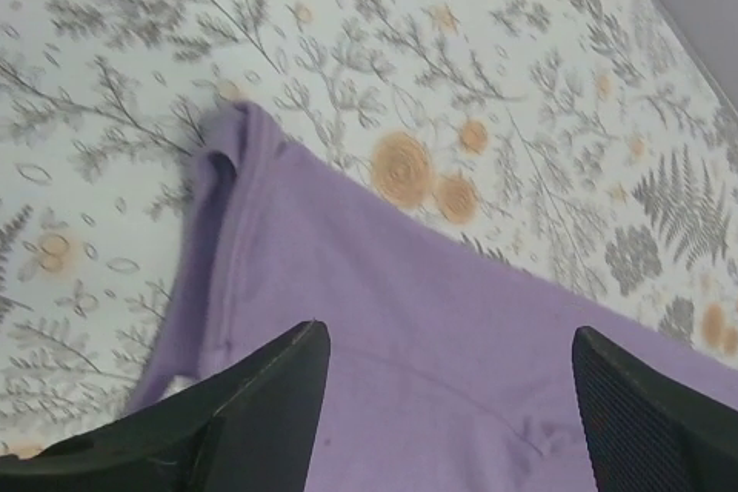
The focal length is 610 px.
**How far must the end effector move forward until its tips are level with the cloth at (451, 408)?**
Estimated 3.1 inches.

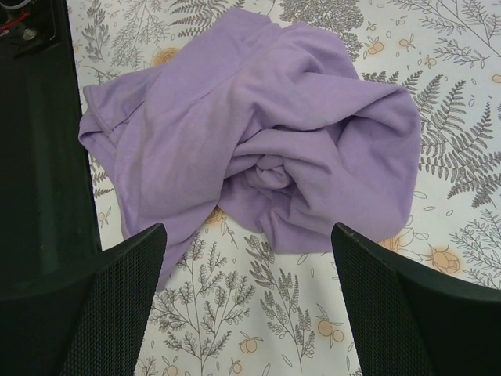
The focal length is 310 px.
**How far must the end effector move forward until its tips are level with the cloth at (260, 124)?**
Estimated 3.5 inches.

